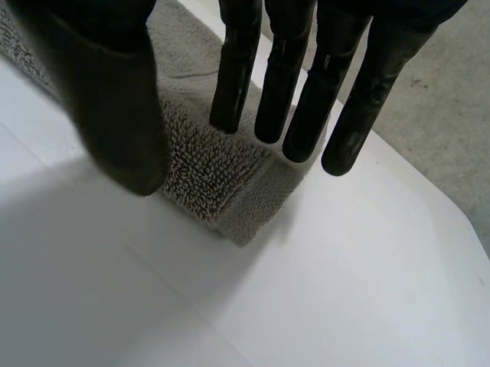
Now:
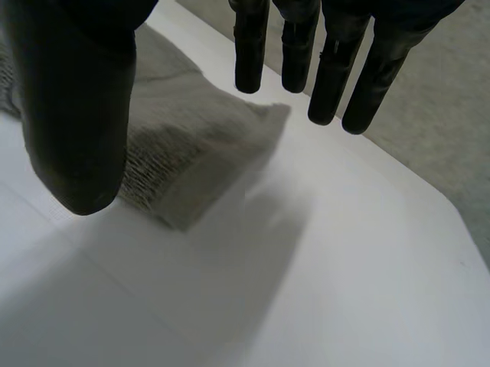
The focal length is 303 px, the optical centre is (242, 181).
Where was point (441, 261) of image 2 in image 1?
[466, 281]
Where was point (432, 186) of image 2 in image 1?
[448, 197]
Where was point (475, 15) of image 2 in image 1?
out of view
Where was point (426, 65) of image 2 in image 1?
[458, 76]
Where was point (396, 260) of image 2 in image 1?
[432, 282]
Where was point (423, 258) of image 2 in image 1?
[453, 278]
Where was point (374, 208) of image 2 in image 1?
[408, 225]
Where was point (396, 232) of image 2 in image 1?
[428, 250]
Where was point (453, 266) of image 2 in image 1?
[476, 286]
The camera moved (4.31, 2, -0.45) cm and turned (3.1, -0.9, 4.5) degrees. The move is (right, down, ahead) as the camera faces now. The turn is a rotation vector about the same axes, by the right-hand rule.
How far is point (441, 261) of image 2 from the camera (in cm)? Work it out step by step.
Same point in image 1: (466, 281)
Lens distortion: small
Corrected for the turn = (466, 281) rotated by (-3.1, 0.9, -4.5) degrees = (486, 282)
Shift in x = 486 - 441 = 45 px
Pixels from centre = 486 - 242 = 244 px
Depth = (focal length * move right - pixels from centre * move ahead) / shift = (303 * 4.31 - 244 * (-0.45)) / 45 = (1305.93 - (-109.8)) / 45 = 1415.73 / 45 = 31.5 cm
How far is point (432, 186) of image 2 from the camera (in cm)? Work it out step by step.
Same point in image 1: (448, 197)
Lens distortion: small
Corrected for the turn = (448, 197) rotated by (-3.1, 0.9, -4.5) degrees = (457, 197)
Shift in x = 457 - 432 = 25 px
Pixels from centre = 457 - 242 = 215 px
Depth = (focal length * move right - pixels from centre * move ahead) / shift = (303 * 4.31 - 215 * (-0.45)) / 25 = (1305.93 - (-96.75)) / 25 = 1402.68 / 25 = 56.1 cm
